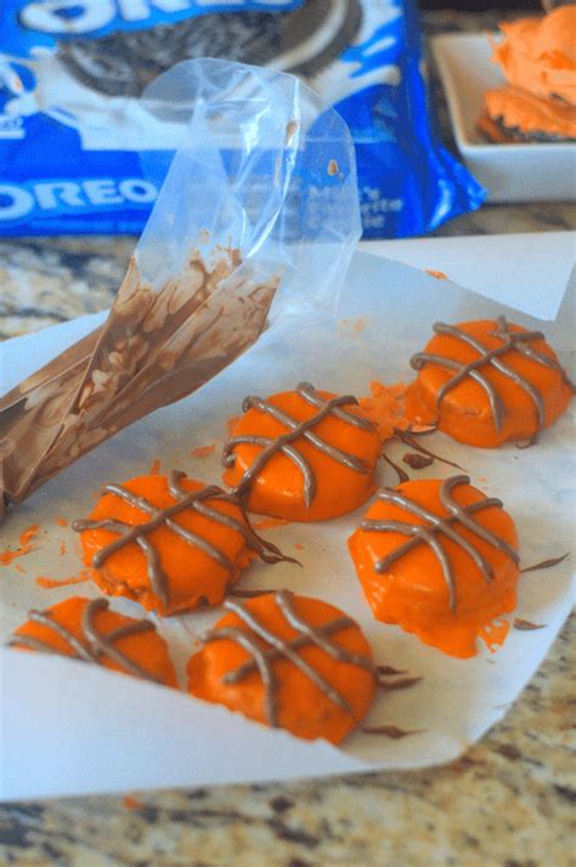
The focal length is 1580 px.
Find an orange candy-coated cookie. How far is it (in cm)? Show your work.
Pixel: (168, 543)
Edges: (73, 526), (277, 550)
Size in the image = √((277 - 73)² + (550 - 526)²) = 205 px
Physical size ≈ 6.0 cm
Depth = focal length × physical size / size in the image = 1580 × 6.0 / 205 = 46.2 cm
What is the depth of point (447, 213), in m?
0.58
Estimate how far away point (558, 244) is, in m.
0.56
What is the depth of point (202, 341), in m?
0.51
